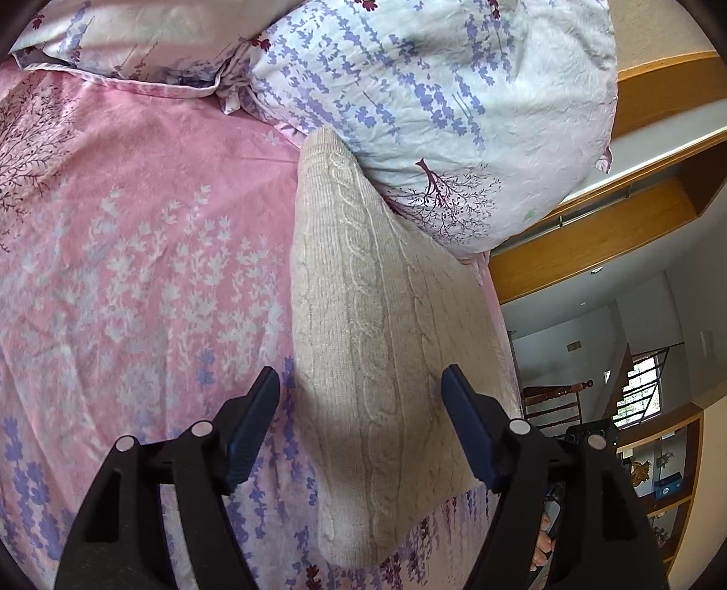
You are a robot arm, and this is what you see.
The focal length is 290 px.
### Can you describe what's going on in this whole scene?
A gripper with two dark fingers is held over a cream cable-knit item lying on a pink bed with a floral pattern. Pale pillows with purple flowers and a dark red tree print are at the top. To the right, the room opens toward wooden trim, shelves and a staircase by a bright window, and part of a person's hand shows near the gripper.

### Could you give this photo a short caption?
Gripper over a knitted item on a floral bed

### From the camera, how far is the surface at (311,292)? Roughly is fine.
Roughly 13 cm.

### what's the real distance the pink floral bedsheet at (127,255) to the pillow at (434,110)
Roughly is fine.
Roughly 21 cm.

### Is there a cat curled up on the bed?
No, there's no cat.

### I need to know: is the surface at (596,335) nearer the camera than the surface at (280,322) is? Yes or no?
No.

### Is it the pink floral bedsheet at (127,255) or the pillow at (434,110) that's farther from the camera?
The pillow.

